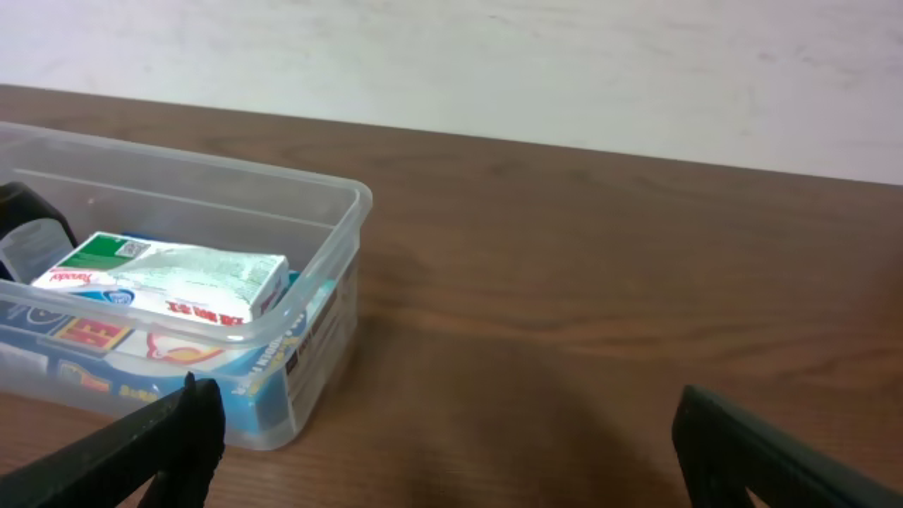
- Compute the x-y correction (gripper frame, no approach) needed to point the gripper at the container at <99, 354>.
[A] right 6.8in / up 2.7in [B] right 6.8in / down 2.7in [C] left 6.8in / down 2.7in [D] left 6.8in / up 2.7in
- C
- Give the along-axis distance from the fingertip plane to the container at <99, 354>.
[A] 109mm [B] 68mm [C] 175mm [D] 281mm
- A
